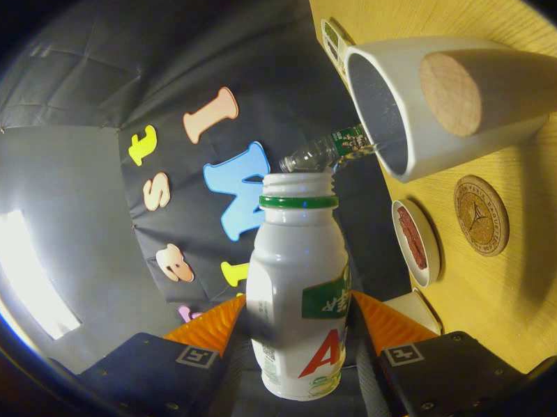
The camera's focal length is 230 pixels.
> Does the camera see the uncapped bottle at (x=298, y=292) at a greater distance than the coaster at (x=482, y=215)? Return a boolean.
False
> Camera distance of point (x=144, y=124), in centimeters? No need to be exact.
Approximately 94cm.
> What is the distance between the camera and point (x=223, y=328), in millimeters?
Approximately 94mm.
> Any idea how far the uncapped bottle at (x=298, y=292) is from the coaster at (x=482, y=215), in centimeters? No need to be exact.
Approximately 18cm.
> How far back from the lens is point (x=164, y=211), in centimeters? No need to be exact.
Approximately 100cm.
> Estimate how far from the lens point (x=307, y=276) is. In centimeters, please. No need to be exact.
Approximately 9cm.
